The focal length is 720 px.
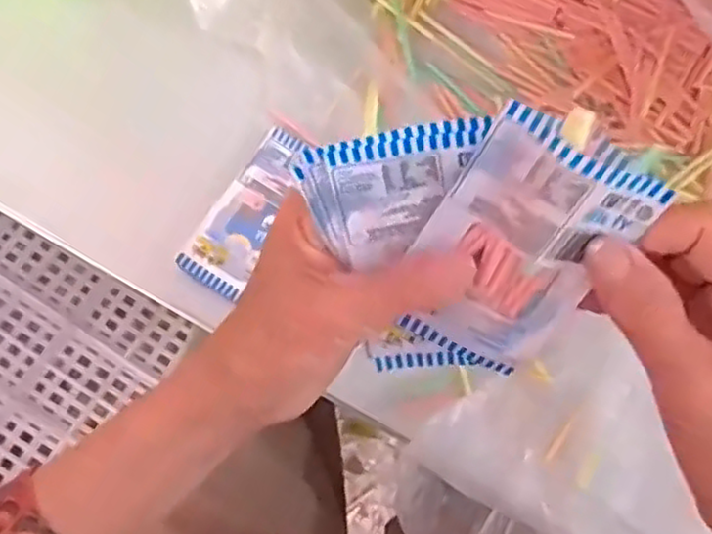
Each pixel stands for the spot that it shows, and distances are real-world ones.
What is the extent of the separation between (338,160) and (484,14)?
28.6cm

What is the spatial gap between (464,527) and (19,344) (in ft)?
1.858

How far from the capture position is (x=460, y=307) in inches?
10.58

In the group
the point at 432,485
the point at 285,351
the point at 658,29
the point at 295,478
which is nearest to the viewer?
the point at 285,351

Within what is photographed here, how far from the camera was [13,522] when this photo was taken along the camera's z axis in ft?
0.958

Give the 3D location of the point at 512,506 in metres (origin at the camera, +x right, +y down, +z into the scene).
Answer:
(0.081, 0.124, 0.372)

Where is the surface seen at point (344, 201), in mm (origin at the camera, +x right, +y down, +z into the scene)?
(-4, -23, 256)

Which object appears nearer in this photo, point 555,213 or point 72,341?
point 555,213

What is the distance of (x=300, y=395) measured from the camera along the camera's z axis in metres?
0.293

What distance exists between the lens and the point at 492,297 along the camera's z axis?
26.4 cm

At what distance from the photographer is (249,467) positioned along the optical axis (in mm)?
548

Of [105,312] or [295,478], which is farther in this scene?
[105,312]

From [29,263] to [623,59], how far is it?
0.636 m

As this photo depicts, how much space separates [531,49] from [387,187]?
0.270 metres

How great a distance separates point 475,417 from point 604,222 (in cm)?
18.7

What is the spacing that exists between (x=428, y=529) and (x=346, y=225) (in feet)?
0.630

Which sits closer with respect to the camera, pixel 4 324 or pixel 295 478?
pixel 295 478

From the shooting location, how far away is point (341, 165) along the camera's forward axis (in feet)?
0.808

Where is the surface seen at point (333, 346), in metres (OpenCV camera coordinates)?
(-0.008, 0.031, 0.275)

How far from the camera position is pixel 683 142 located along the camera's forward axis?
44.4 centimetres

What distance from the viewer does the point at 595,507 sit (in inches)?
15.24

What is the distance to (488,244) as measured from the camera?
0.847 feet

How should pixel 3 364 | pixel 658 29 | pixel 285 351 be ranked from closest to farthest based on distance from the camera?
pixel 285 351 → pixel 658 29 → pixel 3 364
